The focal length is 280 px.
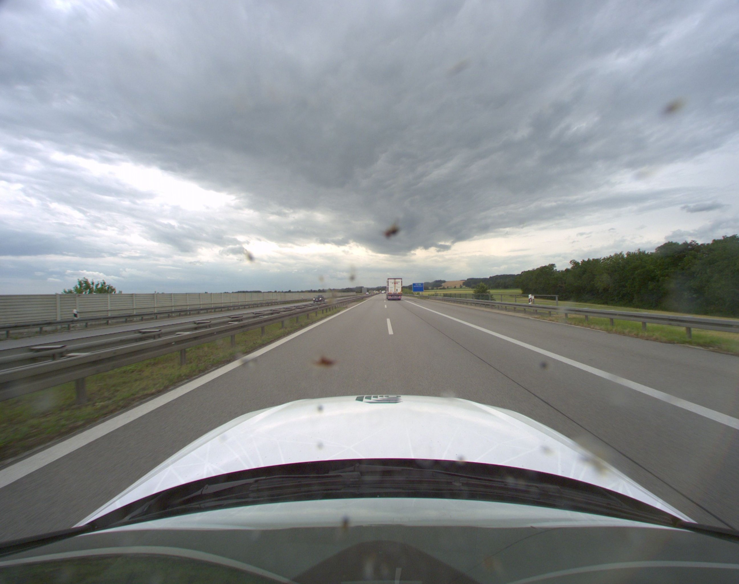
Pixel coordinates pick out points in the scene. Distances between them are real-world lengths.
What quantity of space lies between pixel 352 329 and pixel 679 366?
9.30 meters

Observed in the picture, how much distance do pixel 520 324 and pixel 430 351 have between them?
25.1ft

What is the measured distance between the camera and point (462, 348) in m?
7.44

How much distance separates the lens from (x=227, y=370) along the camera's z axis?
219 inches

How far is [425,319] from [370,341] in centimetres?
726

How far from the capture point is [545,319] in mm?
14043

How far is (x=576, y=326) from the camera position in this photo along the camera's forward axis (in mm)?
11654

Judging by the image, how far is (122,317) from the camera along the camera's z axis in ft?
64.4

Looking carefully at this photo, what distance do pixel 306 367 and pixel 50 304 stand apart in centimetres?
2108

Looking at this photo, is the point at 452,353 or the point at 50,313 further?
the point at 50,313

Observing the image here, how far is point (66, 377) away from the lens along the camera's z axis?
3461mm

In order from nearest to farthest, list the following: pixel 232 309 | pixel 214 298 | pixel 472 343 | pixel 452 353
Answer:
pixel 452 353 → pixel 472 343 → pixel 214 298 → pixel 232 309

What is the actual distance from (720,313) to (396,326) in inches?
3857

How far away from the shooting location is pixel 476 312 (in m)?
20.0

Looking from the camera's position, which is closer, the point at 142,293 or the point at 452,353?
the point at 452,353

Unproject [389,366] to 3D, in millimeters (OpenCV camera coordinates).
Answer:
(317, 1563, 5746)

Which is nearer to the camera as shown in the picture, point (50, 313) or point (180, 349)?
point (180, 349)

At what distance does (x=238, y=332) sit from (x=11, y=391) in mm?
4671

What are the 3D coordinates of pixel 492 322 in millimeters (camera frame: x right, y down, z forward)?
(5927, 1570, 13881)

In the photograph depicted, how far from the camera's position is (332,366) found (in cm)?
586

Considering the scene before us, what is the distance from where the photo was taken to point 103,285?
24.1 metres

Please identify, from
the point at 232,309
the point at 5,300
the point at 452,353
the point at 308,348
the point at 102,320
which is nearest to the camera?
the point at 452,353

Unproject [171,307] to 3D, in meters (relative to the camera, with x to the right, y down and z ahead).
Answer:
(-19.03, 1.59, 25.92)
